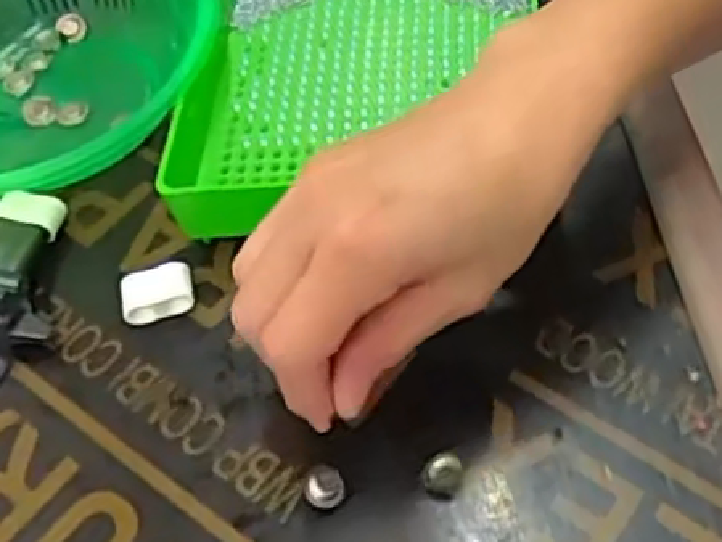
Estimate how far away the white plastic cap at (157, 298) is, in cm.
36.9
